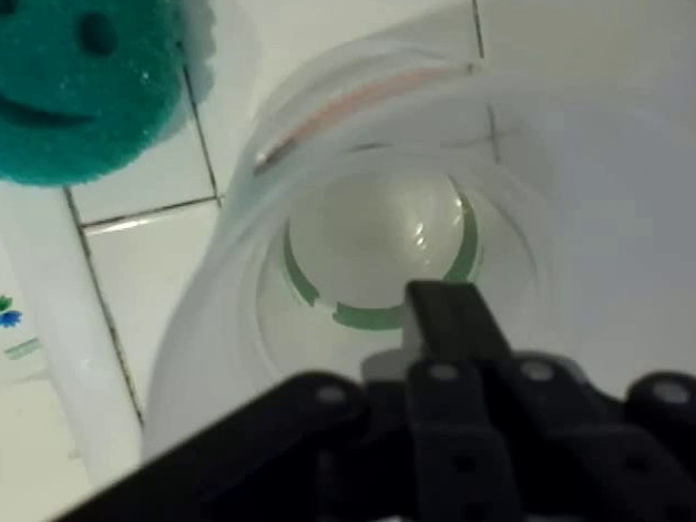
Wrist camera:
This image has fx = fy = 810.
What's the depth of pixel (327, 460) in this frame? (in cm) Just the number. 11.7
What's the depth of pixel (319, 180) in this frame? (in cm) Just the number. 31.3
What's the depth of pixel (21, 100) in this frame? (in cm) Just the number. 26.2
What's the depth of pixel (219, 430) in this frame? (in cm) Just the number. 11.1
